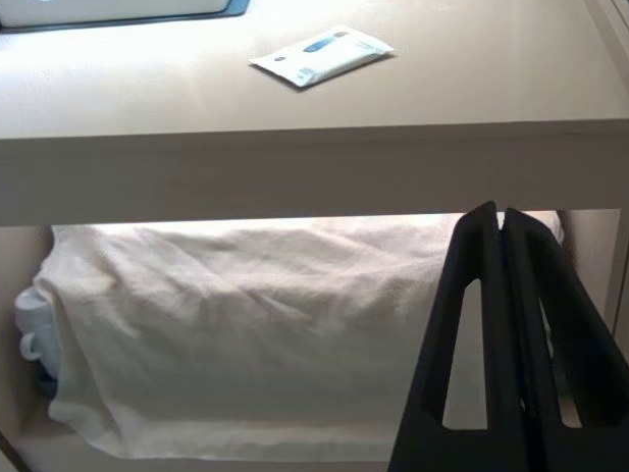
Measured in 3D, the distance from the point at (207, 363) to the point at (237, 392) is 2.3 inches.
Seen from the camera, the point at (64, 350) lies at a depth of 39.4 inches.
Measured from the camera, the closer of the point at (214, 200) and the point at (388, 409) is the point at (214, 200).
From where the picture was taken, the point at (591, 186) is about 23.5 inches away.
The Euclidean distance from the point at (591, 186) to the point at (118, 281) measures 26.2 inches.
